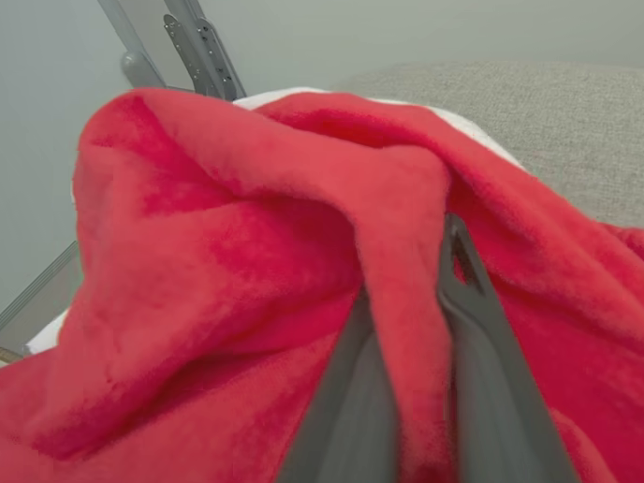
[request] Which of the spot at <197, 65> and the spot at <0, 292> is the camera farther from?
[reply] spot at <197, 65>
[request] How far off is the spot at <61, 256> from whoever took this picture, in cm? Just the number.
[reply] 76
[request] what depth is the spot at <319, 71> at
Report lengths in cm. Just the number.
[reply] 75
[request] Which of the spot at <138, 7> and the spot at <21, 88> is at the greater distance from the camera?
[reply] spot at <138, 7>
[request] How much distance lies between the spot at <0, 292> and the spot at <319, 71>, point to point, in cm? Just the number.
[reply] 55
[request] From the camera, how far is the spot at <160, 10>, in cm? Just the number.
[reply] 78
